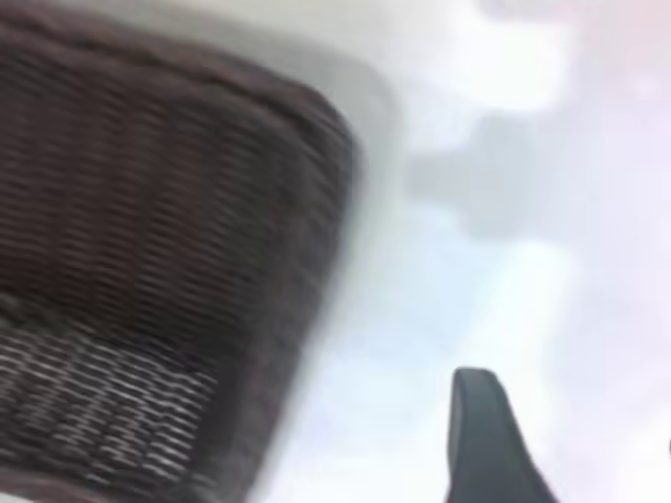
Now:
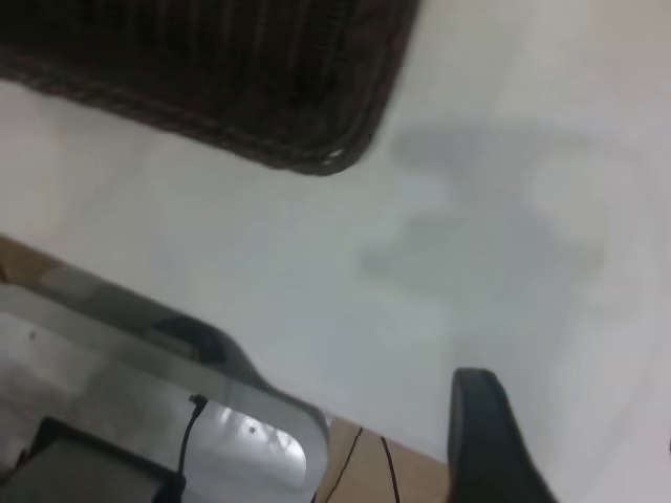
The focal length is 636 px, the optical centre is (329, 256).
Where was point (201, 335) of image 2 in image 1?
hidden
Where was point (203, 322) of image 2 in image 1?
out of view
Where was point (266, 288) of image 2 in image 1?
out of view
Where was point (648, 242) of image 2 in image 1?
out of view
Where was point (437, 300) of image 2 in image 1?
out of view
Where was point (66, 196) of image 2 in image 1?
out of view
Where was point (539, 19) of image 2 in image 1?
[510, 250]
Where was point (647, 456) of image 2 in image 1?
out of view
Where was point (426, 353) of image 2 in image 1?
out of view
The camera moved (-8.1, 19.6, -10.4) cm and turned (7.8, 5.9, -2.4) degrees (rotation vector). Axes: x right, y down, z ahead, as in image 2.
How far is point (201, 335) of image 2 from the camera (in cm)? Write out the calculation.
In image 1: hidden, so can't triangulate
Depth ~ 84.5 cm
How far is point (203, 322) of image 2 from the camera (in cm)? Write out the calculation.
In image 1: out of view, so can't triangulate
Depth ~ 46.7 cm
